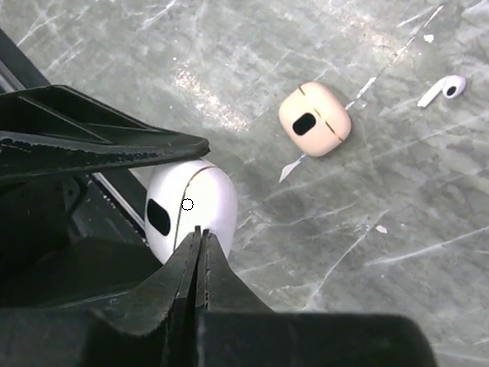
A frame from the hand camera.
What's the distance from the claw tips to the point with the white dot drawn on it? approximately 15 mm
